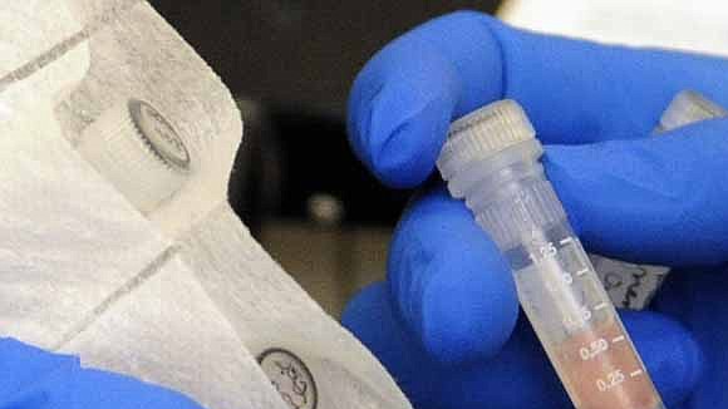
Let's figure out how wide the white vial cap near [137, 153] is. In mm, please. 12 mm.
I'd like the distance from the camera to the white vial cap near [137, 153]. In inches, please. 8.0 in.
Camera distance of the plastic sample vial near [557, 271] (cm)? 22.6 cm.
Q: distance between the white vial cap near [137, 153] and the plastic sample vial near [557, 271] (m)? 0.056 m.
